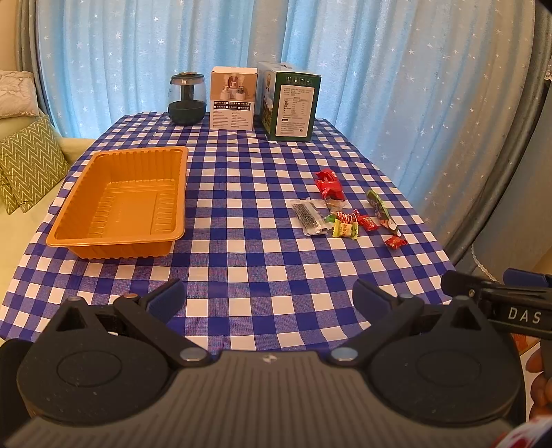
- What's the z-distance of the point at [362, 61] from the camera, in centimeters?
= 83.9
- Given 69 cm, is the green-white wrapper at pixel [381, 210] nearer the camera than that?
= yes
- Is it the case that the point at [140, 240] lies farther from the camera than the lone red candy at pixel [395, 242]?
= no
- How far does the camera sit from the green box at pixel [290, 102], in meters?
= 0.647
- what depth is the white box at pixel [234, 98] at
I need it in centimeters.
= 69.4
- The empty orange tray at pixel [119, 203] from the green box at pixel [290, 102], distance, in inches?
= 19.5
